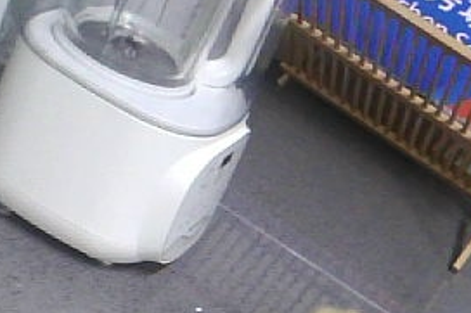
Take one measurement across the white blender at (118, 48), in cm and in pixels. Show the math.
Real size ≈ 20.9 cm
Opposite edges: (32, 16), (248, 97)
Apparent size = sqrt((248 - 32)^2 + (97 - 16)^2) = 231 px
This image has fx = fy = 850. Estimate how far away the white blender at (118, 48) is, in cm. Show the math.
Depth = focal length * real size / apparent size = 850 * 20.9 / 231 = 76.9 cm
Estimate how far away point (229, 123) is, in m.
0.801
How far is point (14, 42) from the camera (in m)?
0.736
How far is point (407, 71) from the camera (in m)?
1.227
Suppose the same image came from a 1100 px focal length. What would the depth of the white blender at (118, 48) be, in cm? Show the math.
Depth = focal length * real size / apparent size = 1100 * 20.9 / 231 = 99.5 cm
